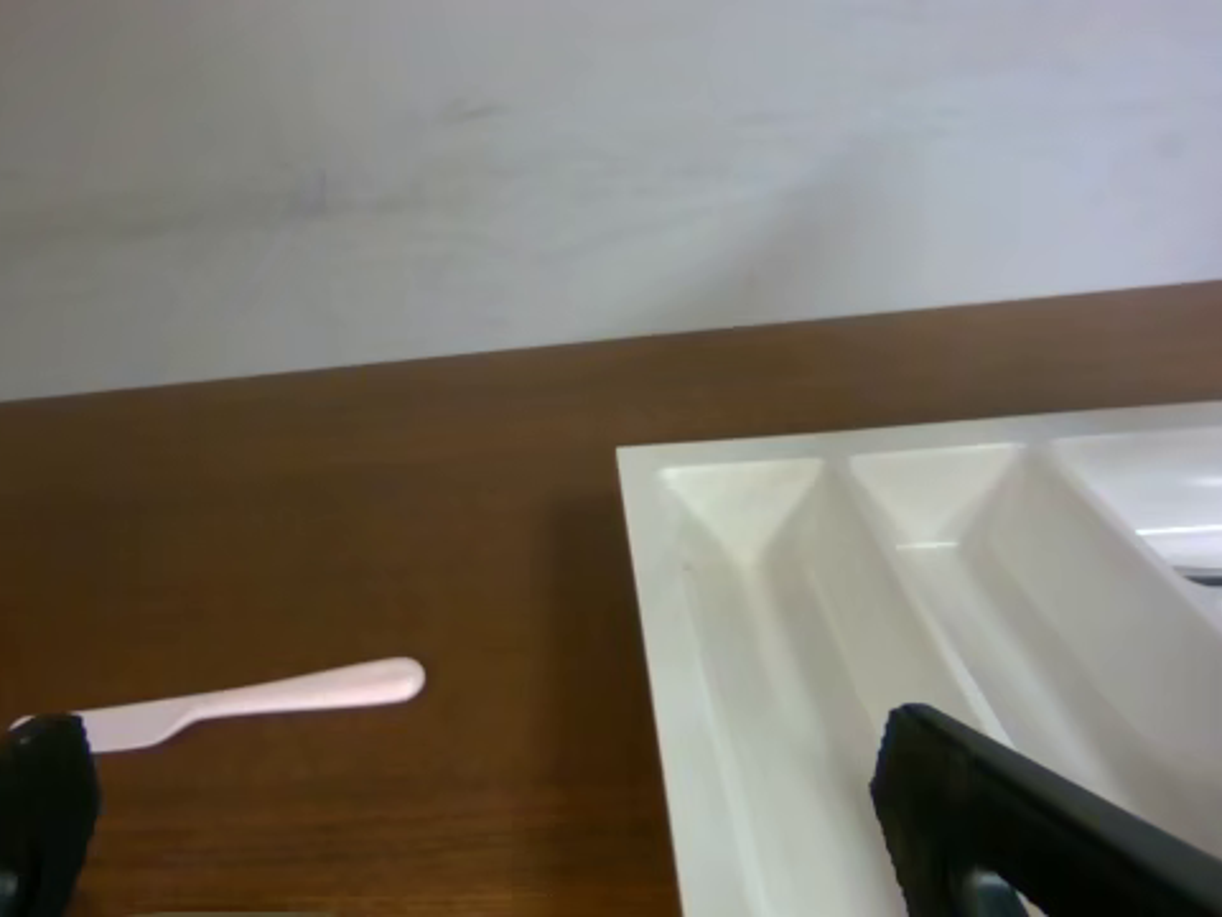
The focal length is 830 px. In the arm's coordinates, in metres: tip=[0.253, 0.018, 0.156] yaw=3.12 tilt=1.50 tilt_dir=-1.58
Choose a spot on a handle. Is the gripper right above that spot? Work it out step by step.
Handle: at (378, 683)
Spot straight below the gripper: below the picture
Error right in the picture ≈ -0.066 m
Error up in the picture ≈ 0.176 m
Picture right, in the arm's axes = (cos(yaw), sin(yaw)) = (cos(3.12), sin(3.12)) = (-1.000, 0.022)
Picture up, in the arm's axes = (-sin(yaw), cos(yaw)) = (-0.022, -1.000)
Move = error right × picture right + error up × picture up = -0.066 × (-1.000, 0.022) + 0.176 × (-0.022, -1.000) = (0.062, -0.177) m
New position = tip + move = (0.253, 0.018) + (0.062, -0.177) = (0.315, -0.159) m
Length of the move = √(0.062² + (-0.177)²) = 0.188 m
Lined up (within 0.02 m)? 0.188 ≥ 0.02, so no
